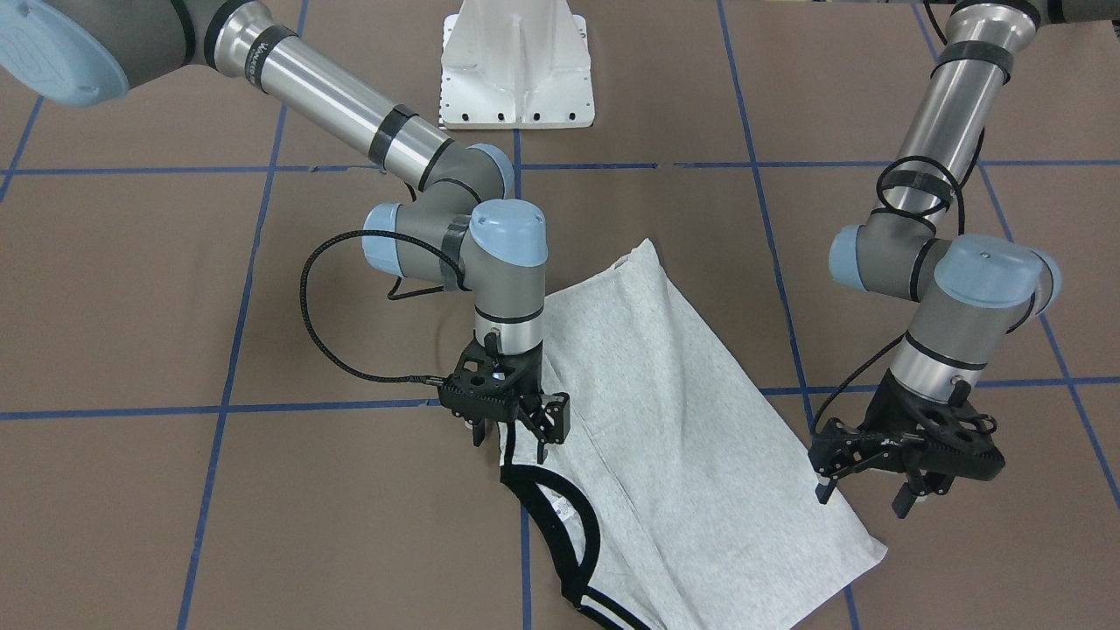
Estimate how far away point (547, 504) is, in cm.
77.5
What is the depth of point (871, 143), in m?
1.06
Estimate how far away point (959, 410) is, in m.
0.57
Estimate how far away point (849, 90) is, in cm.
111.2
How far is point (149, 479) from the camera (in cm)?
77.2
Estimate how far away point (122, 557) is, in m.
0.73
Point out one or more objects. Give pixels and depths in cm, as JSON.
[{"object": "grey cartoon print t-shirt", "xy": [696, 514], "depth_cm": 77.0}]
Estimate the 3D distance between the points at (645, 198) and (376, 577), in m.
0.67
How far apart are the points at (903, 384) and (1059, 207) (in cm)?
69.4
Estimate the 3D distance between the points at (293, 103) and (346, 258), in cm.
26.7
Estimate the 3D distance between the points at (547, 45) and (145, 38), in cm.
57.3
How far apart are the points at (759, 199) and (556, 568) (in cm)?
66.0
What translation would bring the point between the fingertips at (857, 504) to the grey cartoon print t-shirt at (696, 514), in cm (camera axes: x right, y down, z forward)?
-17.0, 3.5, 7.4
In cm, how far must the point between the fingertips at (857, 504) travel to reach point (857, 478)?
12.7
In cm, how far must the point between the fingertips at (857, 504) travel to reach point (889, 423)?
13.5
